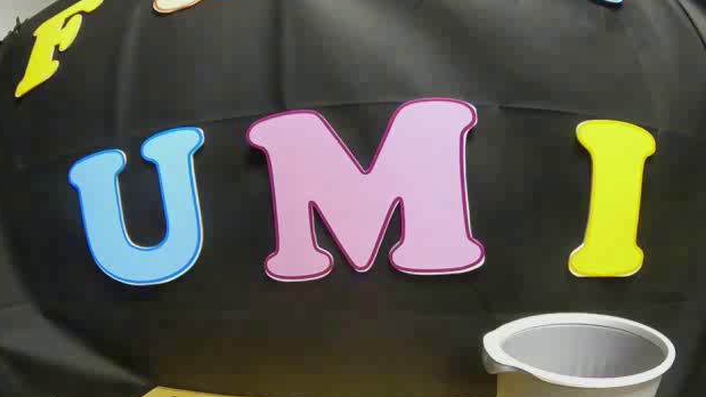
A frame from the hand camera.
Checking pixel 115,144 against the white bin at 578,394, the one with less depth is the white bin at 578,394.
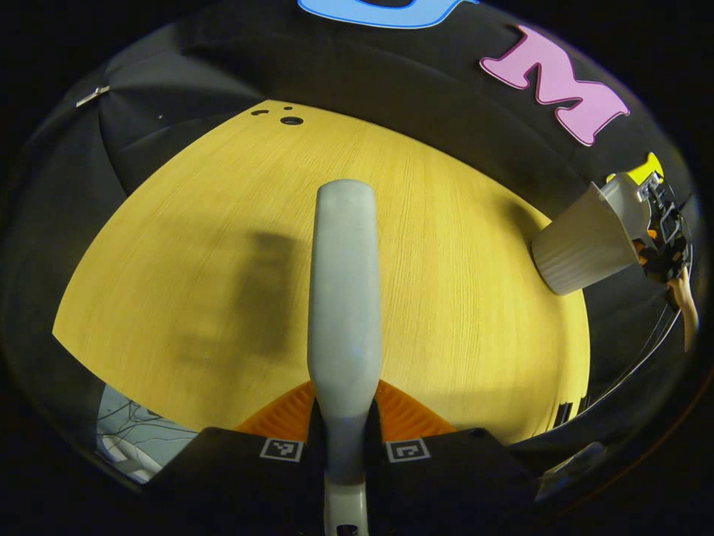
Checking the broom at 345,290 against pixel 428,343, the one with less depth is the broom at 345,290.
